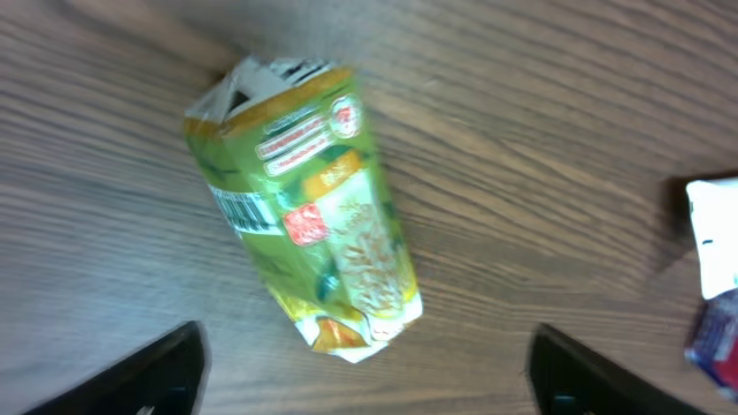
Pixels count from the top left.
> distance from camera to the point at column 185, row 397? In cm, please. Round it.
Depth: 8 cm.
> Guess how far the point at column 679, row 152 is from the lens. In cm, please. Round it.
Somewhere near 24 cm.
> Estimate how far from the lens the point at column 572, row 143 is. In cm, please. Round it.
Depth: 21 cm.
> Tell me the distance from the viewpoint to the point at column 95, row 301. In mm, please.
Its depth is about 166 mm.
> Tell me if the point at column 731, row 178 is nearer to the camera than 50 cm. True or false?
true
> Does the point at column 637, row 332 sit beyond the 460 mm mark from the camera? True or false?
false
